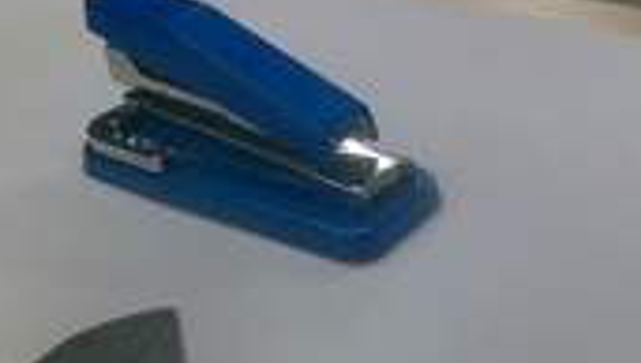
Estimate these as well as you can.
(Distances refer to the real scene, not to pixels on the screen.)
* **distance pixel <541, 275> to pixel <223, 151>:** 11.7 centimetres
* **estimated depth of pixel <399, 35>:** 42.0 centimetres
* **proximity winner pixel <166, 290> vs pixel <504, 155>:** pixel <166, 290>
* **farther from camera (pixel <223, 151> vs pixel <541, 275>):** pixel <223, 151>
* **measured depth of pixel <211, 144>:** 29.5 centimetres
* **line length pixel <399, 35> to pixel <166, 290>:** 21.3 centimetres
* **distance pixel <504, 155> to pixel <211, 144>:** 10.6 centimetres
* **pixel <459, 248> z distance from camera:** 25.7 centimetres
